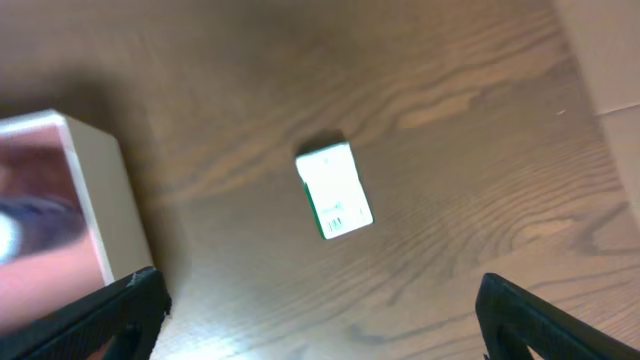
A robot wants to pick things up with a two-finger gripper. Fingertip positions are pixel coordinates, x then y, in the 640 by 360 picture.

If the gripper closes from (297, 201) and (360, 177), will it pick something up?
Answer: Yes

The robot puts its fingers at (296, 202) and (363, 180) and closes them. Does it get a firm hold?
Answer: Yes

